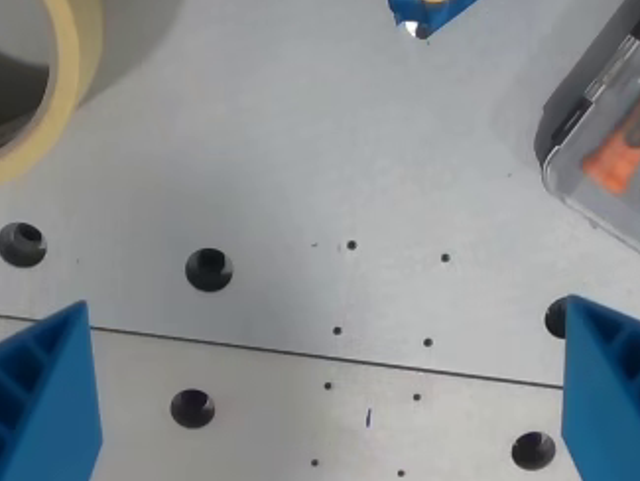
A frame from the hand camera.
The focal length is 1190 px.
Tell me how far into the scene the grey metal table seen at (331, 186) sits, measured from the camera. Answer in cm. 44.2 cm.
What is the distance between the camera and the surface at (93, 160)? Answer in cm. 43.8 cm.
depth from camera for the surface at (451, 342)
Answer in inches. 18.3 in.
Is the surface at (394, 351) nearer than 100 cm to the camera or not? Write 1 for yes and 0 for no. 1
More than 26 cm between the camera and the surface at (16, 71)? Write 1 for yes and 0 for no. 1
